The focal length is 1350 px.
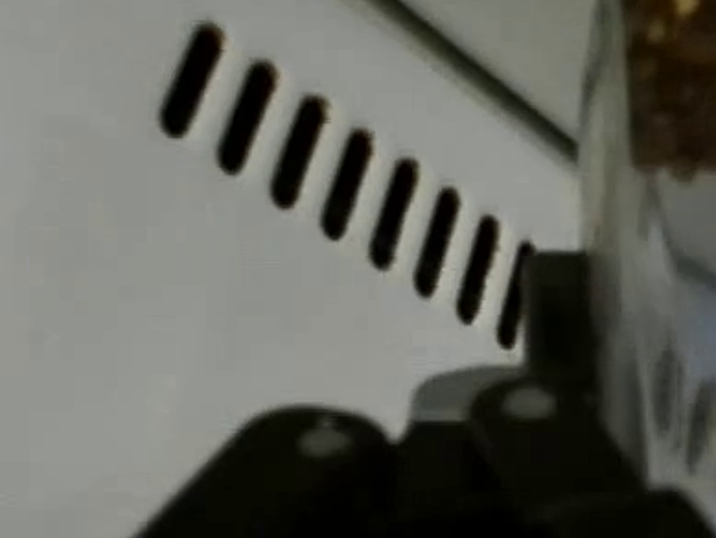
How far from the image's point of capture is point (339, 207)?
221 millimetres

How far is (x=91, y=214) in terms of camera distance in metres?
0.192

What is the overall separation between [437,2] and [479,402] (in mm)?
124

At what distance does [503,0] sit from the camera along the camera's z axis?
0.234m

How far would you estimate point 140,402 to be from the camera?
194 mm

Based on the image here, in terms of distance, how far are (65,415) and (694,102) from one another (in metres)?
0.093

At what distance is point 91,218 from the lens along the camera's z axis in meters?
0.192

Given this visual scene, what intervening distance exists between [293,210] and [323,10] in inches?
1.42

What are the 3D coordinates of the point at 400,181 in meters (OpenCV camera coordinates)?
(0.007, -0.015, 0.229)

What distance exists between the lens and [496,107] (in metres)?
0.252

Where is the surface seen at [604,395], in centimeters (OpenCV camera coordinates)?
(2.5, 1.3, 13.4)

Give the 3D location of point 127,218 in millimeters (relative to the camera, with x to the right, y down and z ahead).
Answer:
(-32, -7, 196)

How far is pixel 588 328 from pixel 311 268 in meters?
0.079

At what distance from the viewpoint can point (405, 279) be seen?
22.6 cm

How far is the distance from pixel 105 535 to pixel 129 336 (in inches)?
1.05

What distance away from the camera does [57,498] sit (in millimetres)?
185

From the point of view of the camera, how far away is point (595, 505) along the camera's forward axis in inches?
4.02
